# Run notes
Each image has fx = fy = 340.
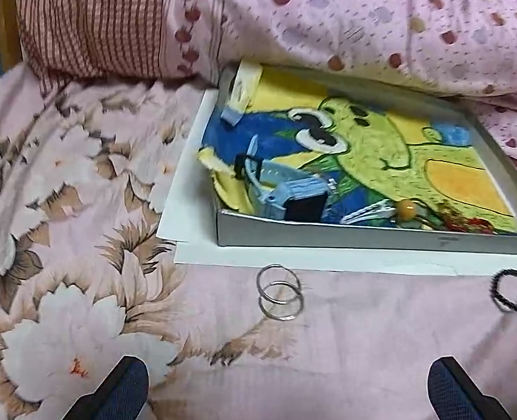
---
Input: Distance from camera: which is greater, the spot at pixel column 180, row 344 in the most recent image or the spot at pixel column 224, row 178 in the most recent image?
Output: The spot at pixel column 224, row 178 in the most recent image
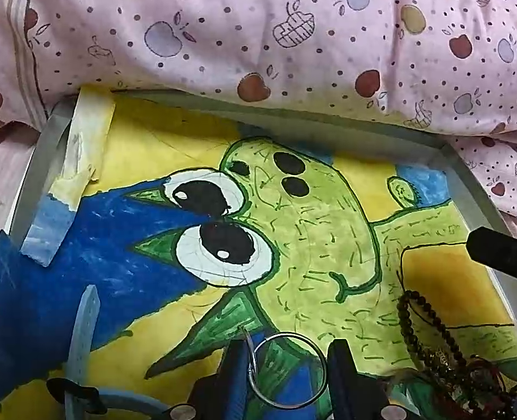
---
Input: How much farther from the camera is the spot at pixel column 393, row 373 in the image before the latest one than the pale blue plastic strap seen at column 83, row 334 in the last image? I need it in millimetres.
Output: 60 mm
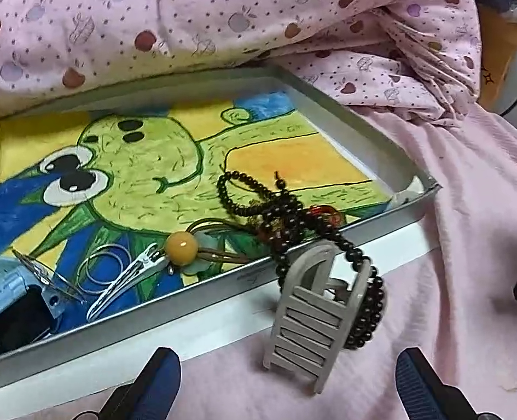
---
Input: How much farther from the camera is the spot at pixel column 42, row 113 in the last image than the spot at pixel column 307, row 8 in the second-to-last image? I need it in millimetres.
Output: 111 mm
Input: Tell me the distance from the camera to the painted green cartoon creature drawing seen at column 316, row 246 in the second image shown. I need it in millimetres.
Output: ~203 mm
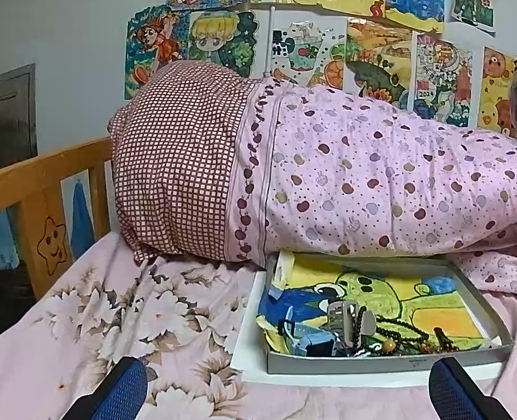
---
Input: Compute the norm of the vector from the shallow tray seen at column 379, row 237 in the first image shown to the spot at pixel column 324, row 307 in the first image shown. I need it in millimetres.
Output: ~68 mm
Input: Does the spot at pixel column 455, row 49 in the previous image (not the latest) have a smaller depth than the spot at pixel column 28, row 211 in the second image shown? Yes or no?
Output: No
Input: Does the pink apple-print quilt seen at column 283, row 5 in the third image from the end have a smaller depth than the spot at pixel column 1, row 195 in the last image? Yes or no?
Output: Yes
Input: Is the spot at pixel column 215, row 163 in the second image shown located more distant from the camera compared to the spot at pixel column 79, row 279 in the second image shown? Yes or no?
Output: Yes
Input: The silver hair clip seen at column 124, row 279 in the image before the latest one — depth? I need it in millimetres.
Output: ~169 mm
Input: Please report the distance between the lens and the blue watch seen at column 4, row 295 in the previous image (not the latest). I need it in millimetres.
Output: ~113 mm
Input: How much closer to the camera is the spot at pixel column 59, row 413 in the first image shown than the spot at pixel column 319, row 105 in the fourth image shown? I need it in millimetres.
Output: 486 mm
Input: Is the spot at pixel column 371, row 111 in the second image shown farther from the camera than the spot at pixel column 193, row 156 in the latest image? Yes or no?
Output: No
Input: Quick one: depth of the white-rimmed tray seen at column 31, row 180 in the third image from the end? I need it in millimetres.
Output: ~145 mm
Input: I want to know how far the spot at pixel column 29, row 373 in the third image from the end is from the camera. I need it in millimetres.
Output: ~96 mm
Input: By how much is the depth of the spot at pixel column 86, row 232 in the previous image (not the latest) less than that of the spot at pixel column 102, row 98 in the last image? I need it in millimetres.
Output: 981 mm
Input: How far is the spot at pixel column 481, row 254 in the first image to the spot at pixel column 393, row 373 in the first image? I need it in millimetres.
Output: ~165 mm
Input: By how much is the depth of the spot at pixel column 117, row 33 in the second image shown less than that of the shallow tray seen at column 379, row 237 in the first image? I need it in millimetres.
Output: 99 mm
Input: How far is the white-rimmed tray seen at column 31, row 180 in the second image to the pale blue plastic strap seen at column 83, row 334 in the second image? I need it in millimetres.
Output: ~85 mm
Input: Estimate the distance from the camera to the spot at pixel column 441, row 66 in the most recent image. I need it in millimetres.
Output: ~1083 mm
